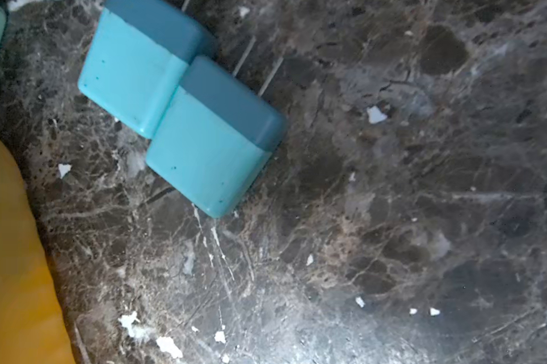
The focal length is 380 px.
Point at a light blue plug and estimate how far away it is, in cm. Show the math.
Location: (148, 39)
Endpoints: (102, 107), (172, 6)
Span in the image = √((172 − 102)² + (107 − 6)²) = 123 px
Actual span ≈ 4.5 cm
Depth = focal length × actual span / span in the image = 380 × 4.5 / 123 = 13.9 cm
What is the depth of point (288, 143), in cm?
16.4
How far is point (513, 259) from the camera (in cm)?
14.9
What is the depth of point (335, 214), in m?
0.164
